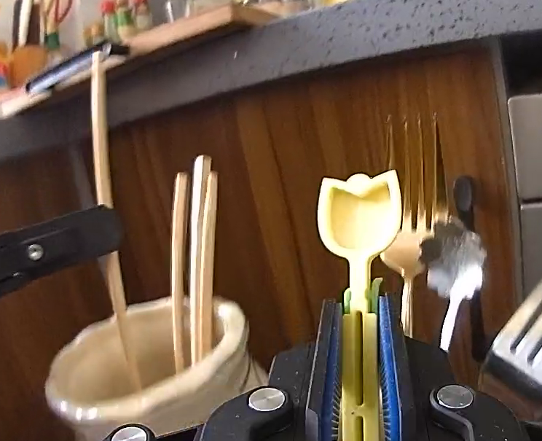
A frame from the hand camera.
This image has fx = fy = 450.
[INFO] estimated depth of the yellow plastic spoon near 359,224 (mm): 137
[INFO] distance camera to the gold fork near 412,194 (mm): 322
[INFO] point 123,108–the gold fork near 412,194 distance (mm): 286
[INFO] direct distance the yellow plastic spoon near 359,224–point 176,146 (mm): 325
